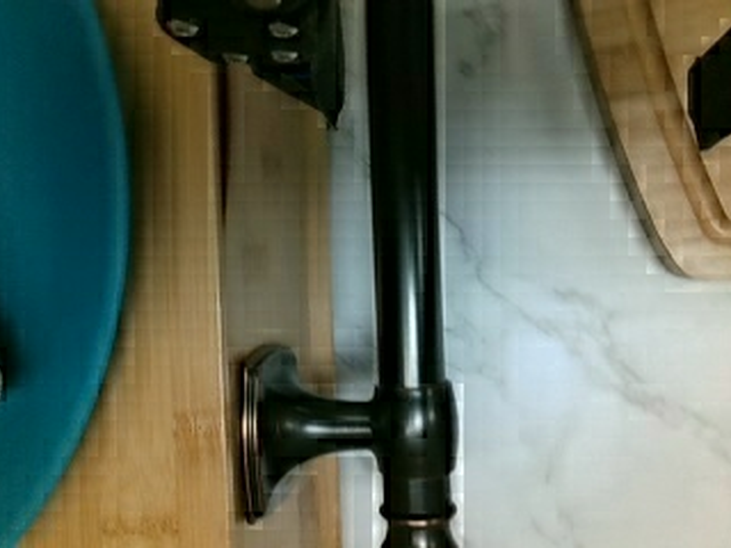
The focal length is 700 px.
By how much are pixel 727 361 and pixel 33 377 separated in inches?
9.92

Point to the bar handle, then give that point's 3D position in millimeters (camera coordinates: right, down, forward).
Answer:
(405,227), at (12, -14, 216)

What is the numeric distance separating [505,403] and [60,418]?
187 mm

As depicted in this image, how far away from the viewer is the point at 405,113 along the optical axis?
21.3 cm

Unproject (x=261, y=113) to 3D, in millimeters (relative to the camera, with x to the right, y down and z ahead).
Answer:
(-35, -55, 238)

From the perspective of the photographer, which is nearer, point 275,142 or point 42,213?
point 42,213

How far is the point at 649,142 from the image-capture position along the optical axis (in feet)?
0.88

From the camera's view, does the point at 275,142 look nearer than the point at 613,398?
Yes

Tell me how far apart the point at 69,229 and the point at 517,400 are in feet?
0.64

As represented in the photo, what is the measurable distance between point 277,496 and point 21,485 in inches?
3.04

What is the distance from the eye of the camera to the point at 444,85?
0.30m

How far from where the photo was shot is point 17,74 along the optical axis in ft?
0.61

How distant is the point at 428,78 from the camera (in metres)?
0.21

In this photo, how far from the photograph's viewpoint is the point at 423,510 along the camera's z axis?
21.6cm

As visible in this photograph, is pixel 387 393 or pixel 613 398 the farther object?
pixel 613 398

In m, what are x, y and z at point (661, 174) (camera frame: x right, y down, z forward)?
(0.113, -0.038, 0.268)

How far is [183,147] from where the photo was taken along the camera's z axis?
0.603ft

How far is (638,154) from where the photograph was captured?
26.9 cm
